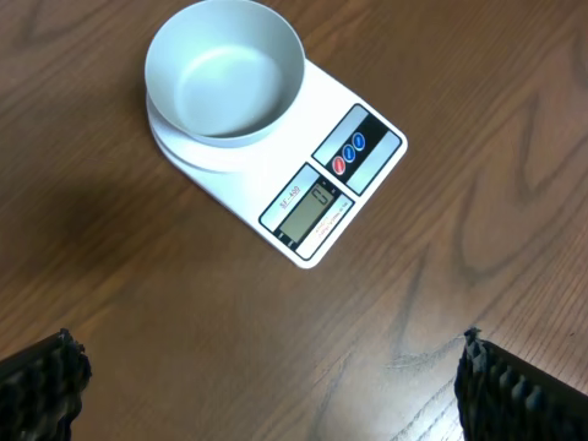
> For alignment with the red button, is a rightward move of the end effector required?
Yes.
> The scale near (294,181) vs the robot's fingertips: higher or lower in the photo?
Higher.
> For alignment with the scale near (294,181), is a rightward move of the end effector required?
Yes.
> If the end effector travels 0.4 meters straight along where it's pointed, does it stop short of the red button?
No.
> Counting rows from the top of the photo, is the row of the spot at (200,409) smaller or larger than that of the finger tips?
Larger.
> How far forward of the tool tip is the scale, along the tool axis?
0.251 meters.
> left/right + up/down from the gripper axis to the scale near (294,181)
0.017 meters to the right, 0.049 meters down.
